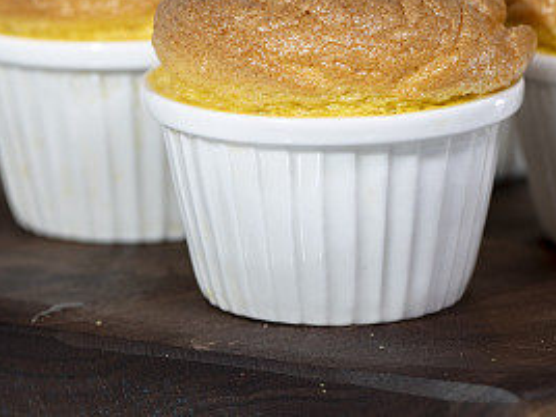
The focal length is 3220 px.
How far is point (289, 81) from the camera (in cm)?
63.1
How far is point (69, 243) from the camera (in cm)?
70.1
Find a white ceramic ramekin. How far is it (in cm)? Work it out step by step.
Location: (335, 208)
Opposite edges: (185, 212), (488, 204)
Size in the image = sqrt((488 - 185)^2 + (212 - 204)^2) = 303 px
Physical size ≈ 6.0 cm
Depth = focal length * physical size / size in the image = 3220 * 6.0 / 303 = 63.8 cm
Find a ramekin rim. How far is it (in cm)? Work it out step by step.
Location: (332, 125)
Opposite edges: (162, 125), (511, 117)
Size in the image = sqrt((511 - 162)^2 + (125 - 117)^2) = 349 px
Physical size ≈ 6.9 cm
Depth = focal length * physical size / size in the image = 3220 * 6.9 / 349 = 63.7 cm
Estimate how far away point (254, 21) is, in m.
0.636
